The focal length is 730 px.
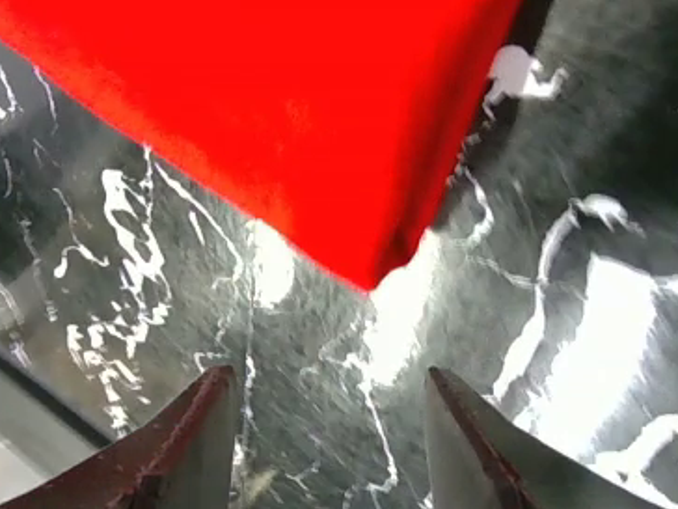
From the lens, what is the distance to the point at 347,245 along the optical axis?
0.15m

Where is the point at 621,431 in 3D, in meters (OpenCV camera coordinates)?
(0.064, 0.040, 0.164)

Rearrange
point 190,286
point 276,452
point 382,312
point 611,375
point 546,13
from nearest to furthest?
1. point 546,13
2. point 611,375
3. point 382,312
4. point 190,286
5. point 276,452

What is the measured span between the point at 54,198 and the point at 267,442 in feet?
0.39

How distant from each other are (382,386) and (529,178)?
91mm

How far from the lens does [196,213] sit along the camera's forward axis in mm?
215

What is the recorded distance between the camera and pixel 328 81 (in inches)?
5.20

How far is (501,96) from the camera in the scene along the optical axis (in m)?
0.13

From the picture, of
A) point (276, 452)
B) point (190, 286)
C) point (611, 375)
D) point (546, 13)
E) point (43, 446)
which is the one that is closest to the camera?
point (546, 13)

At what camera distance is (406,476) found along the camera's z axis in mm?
230

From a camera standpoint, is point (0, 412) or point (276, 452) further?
point (0, 412)

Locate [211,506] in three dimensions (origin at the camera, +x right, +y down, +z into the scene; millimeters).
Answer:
(-21, 42, 119)

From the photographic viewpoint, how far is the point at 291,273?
0.20 meters

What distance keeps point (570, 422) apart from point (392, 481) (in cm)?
8.4

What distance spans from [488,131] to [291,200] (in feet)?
0.14

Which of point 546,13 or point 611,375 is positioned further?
point 611,375

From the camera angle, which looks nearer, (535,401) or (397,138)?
(397,138)

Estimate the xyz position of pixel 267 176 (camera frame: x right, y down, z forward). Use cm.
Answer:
(-1.5, -1.6, 15.4)

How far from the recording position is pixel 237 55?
0.466ft

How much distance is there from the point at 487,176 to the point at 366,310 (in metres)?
0.06

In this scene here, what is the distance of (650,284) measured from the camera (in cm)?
13.7

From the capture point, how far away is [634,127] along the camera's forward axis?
4.82 inches
